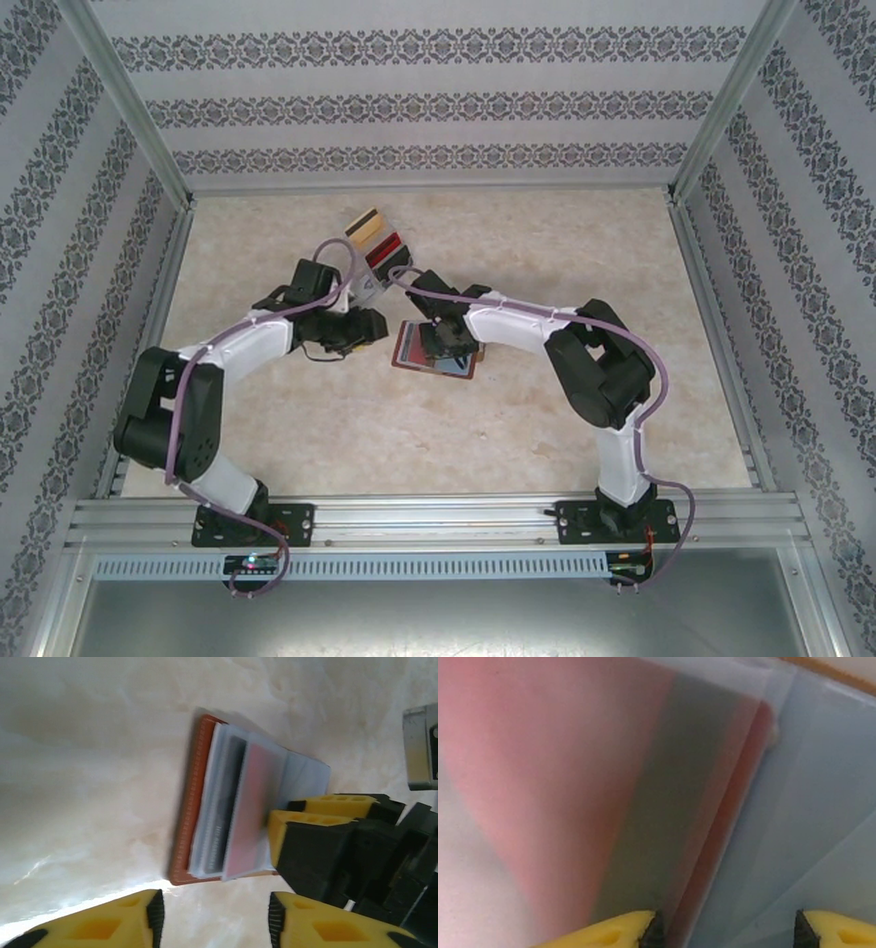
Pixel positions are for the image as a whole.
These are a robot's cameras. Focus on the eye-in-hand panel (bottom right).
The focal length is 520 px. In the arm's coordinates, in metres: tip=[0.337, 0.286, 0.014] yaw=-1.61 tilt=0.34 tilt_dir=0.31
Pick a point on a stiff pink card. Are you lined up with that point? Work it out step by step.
Stiff pink card: at (532, 814)
Spot straight below the gripper: (732, 936)
Error right in the image ≈ -0.032 m
Error up in the image ≈ 0.024 m
Image right, in the arm's axes = (cos(yaw), sin(yaw)) = (cos(-1.61), sin(-1.61)) = (-0.039, -0.999)
Image up, in the arm's axes = (-sin(yaw), cos(yaw)) = (0.999, -0.039)
Move = error right × image right + error up × image up = -0.032 × (-0.039, -0.999) + 0.024 × (0.999, -0.039) = (0.025, 0.031) m
Goal = tip + move = (0.337, 0.286) + (0.025, 0.031) = (0.362, 0.317) m
Distance to move = √(0.025² + 0.031²) = 0.040 m
Lined up (within 0.02 m)? 0.040 ≥ 0.02, so no
